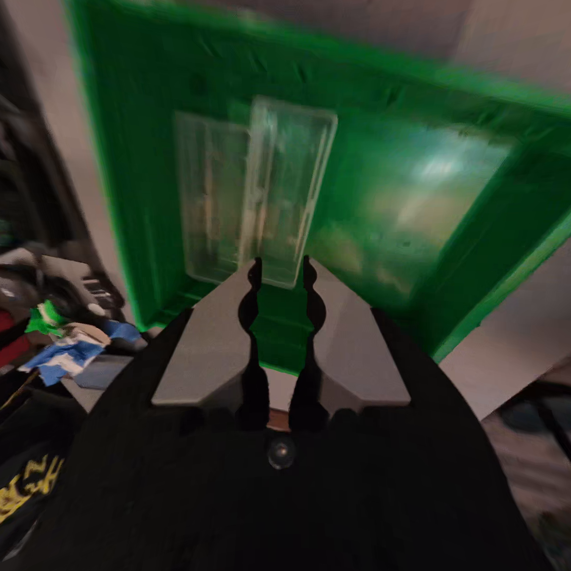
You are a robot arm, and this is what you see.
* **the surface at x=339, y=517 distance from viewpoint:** 1.6 inches
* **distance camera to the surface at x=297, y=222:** 9.3 inches
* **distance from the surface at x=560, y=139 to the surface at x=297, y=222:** 6.8 inches
